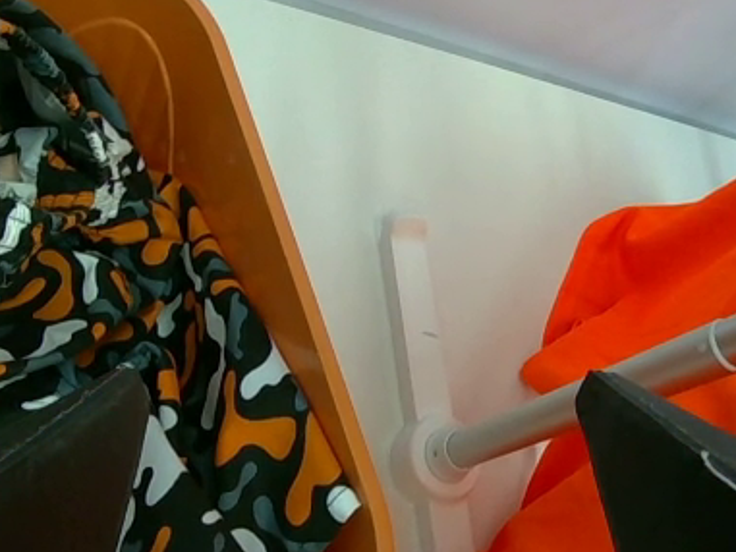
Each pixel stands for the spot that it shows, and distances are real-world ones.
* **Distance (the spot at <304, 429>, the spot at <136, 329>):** 11.9 centimeters
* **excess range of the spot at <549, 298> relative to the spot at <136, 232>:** 21.3 centimeters
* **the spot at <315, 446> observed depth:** 33.1 centimeters
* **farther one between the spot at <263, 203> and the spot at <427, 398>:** the spot at <427, 398>
